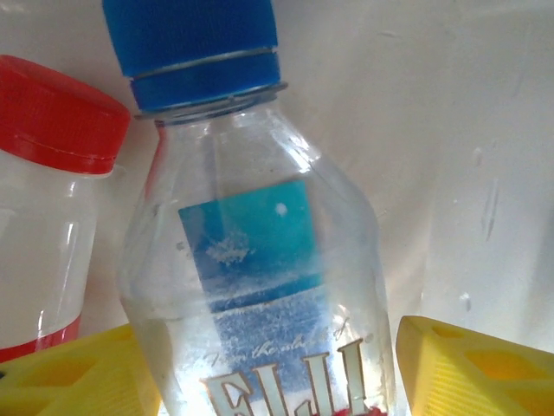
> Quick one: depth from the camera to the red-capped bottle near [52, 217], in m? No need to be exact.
Approximately 0.08 metres.
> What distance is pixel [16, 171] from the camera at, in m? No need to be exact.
Approximately 0.07 metres.
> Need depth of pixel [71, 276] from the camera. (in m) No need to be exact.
Approximately 0.09 metres.
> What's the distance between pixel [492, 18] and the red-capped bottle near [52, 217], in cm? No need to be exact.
Approximately 12 centimetres.
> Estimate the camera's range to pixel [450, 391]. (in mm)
Approximately 66 millimetres.
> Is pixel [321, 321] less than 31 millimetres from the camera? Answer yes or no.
No.
